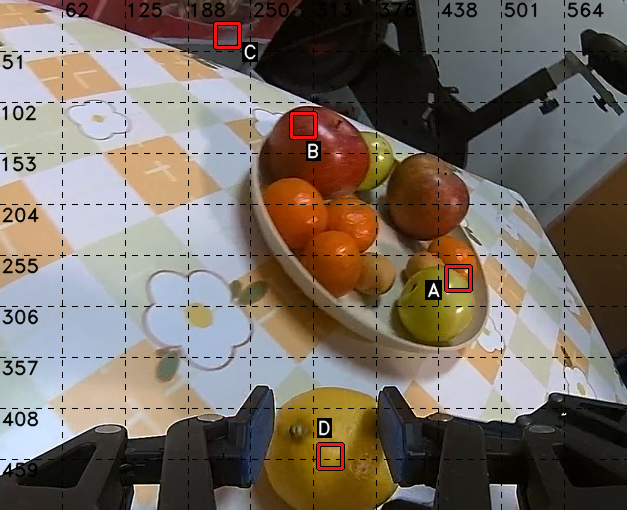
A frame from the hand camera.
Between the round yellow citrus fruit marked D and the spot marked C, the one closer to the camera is the round yellow citrus fruit marked D.
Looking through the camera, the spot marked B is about 27.3 cm away.
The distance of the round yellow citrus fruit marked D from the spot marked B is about 19.5 cm.
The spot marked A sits 27.3 cm from the camera.
